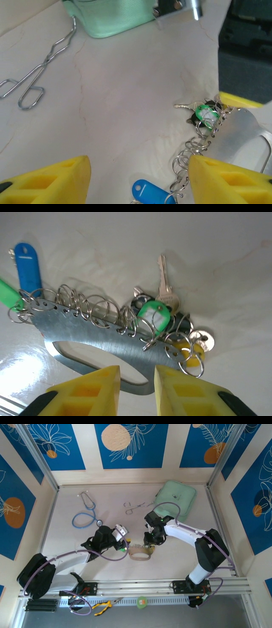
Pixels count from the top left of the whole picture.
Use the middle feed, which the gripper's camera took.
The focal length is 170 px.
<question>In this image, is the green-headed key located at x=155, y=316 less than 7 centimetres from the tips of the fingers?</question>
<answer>Yes.</answer>
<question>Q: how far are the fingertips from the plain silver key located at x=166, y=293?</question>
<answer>approx 59 millimetres</answer>
